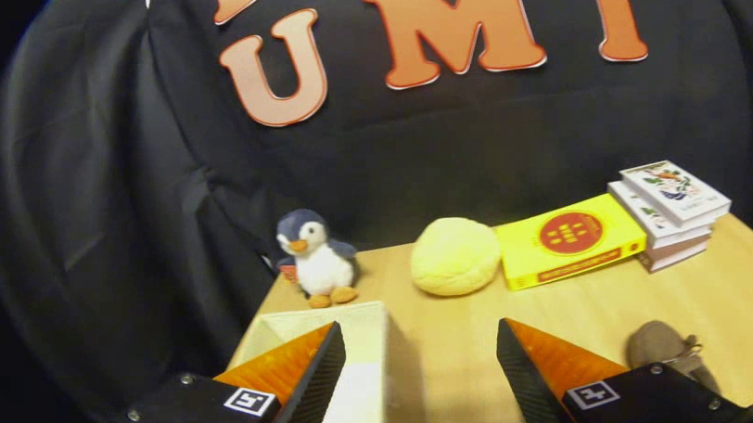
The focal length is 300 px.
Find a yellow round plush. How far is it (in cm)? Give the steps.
Position in the image: (458, 249)
Edge pixels: (411, 256), (500, 256)
Apparent size = 500 - 411 = 89 px
Real size ≈ 15.4 cm
Distance = focal length * real size / apparent size = 300 * 15.4 / 89 = 51.9 cm
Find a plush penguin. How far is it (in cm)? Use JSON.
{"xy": [322, 256], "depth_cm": 56.4}
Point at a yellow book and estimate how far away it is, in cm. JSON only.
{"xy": [585, 235], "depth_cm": 50.2}
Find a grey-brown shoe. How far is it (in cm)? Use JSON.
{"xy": [656, 344], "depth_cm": 24.8}
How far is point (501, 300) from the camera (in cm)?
49.3
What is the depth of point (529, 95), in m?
0.622
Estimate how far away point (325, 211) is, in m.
0.848
